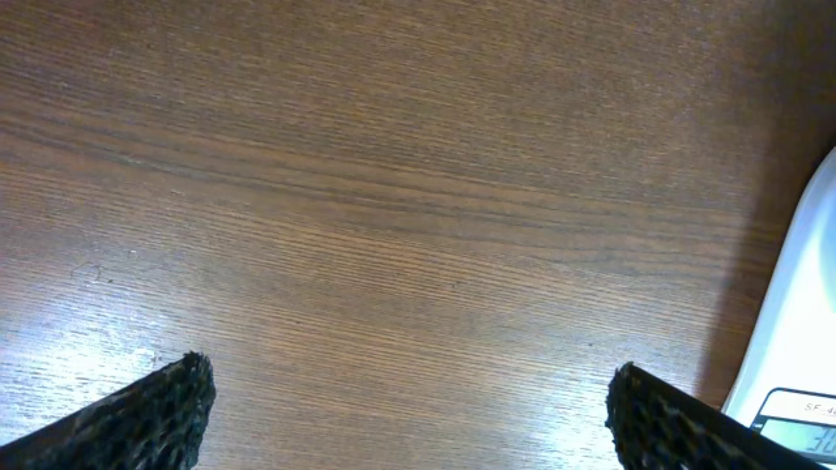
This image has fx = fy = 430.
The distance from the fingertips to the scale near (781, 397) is 223 millimeters.
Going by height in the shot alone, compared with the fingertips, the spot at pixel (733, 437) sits lower.
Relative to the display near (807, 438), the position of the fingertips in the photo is higher.
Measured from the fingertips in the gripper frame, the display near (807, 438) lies 204 millimeters to the right, 120 millimeters down and 81 millimeters forward.
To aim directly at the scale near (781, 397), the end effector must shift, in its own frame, down.
